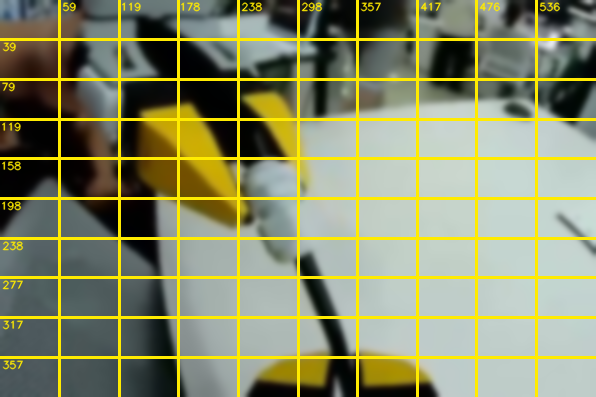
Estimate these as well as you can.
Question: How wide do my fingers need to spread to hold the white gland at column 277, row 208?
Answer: 1.5 centimeters.

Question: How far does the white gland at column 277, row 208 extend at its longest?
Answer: 3.2 centimeters.

